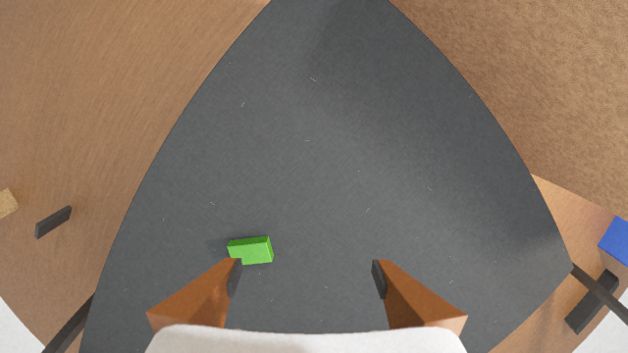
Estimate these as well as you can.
Give the horizontal offset in the image from the fingertips to the block. (Unit: metres)
left by 0.071

Give the horizontal offset in the image from the fingertips to point (x=332, y=100). (Unit: metres)
right by 0.027

Give the horizontal offset in the image from the fingertips to point (x=280, y=204). (Unit: metres)
left by 0.034

Give the horizontal offset in the image from the fingertips to point (x=465, y=179). (Unit: metres)
right by 0.205

